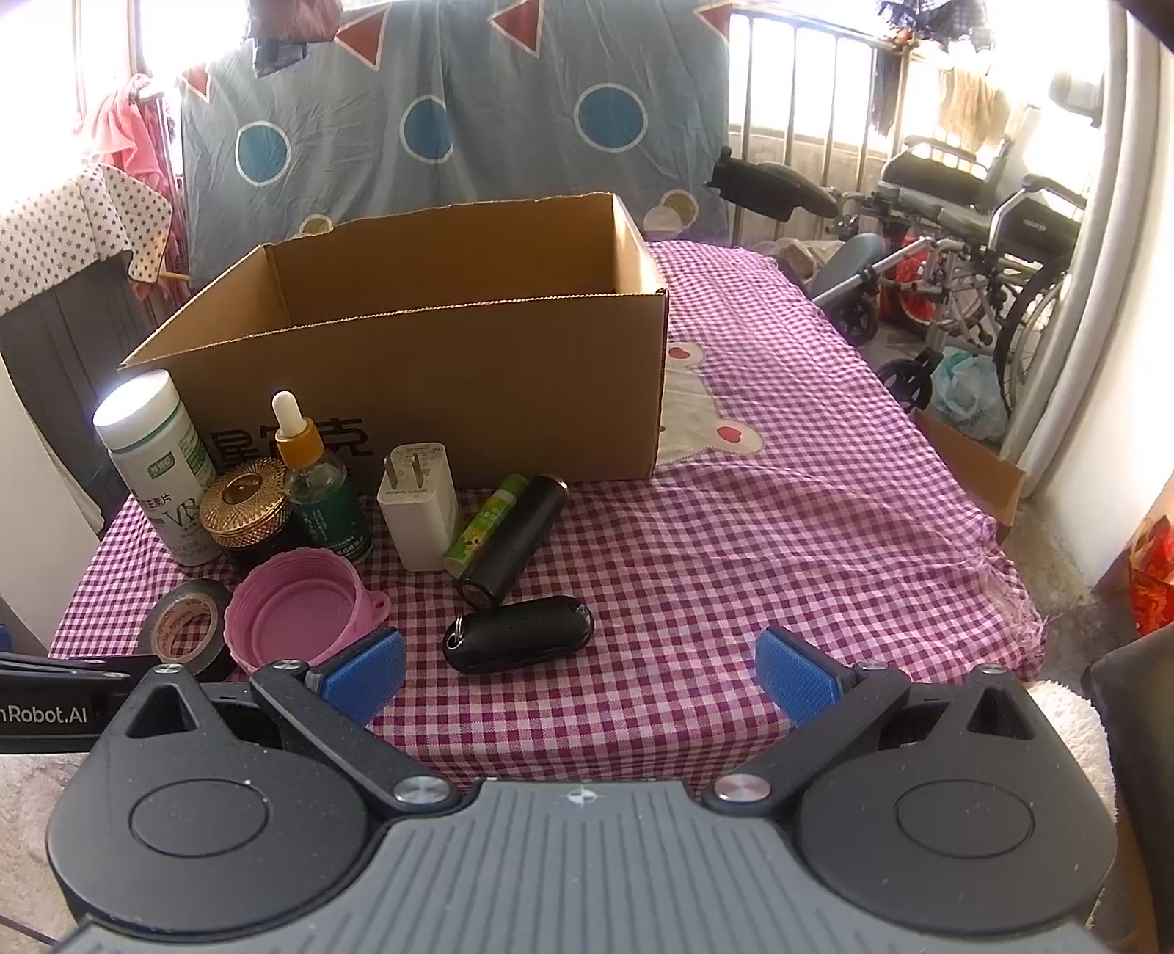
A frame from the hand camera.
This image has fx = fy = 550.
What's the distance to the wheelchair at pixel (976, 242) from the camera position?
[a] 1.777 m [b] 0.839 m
b
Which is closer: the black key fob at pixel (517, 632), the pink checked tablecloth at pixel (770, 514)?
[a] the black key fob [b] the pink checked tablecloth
a
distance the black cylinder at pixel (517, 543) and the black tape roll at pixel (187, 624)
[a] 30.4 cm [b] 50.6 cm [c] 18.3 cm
c
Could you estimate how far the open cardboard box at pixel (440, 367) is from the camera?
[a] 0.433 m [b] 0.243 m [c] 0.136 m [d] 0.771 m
b
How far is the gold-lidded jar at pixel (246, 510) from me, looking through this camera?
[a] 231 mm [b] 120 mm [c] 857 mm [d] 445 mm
a
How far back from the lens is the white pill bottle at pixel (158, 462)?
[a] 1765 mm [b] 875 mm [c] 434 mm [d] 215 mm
d
